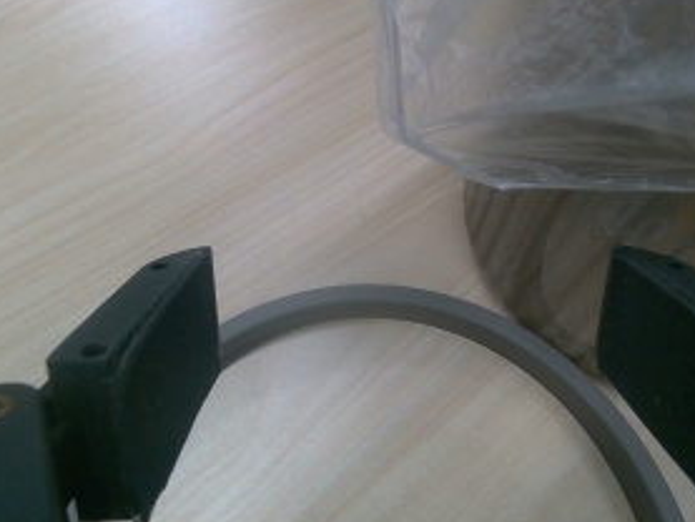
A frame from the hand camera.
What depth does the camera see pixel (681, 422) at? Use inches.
3.1
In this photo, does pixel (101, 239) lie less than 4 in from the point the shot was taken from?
No
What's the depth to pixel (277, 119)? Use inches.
10.7
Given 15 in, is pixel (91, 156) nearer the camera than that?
Yes
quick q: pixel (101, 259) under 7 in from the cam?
No
